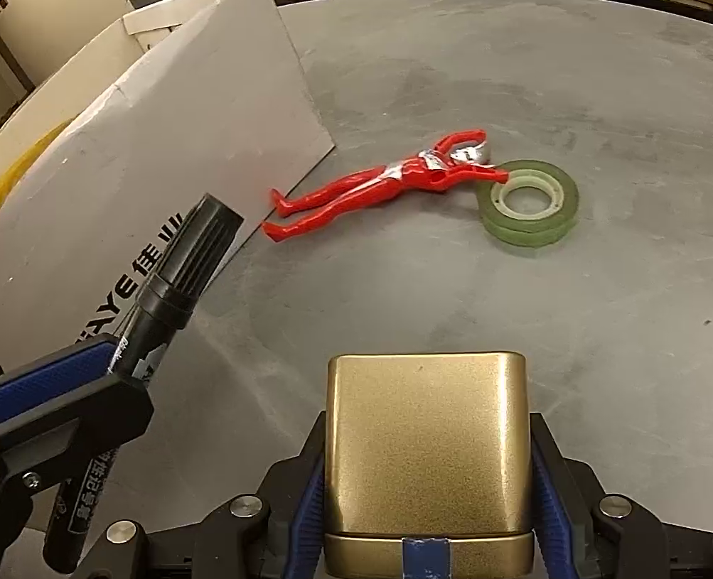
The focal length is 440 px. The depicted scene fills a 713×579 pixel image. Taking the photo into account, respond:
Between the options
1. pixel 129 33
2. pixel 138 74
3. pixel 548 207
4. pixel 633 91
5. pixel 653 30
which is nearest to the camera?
pixel 138 74

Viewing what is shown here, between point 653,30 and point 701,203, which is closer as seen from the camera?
point 701,203

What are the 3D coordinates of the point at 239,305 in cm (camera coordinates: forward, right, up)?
(21.7, -5.9, -0.7)

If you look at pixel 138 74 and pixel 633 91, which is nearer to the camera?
pixel 138 74

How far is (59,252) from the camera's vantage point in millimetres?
154

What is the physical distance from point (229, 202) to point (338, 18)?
297mm

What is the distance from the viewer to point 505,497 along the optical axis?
0.078m

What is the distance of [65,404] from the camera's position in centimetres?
8.4

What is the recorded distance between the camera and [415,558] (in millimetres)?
76

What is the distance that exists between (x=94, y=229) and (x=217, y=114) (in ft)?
0.253

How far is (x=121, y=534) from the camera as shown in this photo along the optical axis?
0.067 meters

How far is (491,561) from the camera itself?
73 millimetres

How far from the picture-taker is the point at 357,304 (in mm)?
194

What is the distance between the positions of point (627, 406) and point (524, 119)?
17.1cm

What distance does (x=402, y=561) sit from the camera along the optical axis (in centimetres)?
7.7

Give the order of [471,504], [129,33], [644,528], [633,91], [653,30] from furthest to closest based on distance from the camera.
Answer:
[129,33] → [653,30] → [633,91] → [471,504] → [644,528]

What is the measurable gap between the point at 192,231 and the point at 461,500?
0.284ft

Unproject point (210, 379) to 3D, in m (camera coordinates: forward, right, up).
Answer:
(0.199, -0.071, -0.042)

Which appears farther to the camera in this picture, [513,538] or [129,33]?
[129,33]

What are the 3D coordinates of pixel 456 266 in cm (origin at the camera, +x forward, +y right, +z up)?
(18.8, 4.3, 1.0)

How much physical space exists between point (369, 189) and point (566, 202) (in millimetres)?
93

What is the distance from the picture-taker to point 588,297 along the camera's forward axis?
0.522 ft
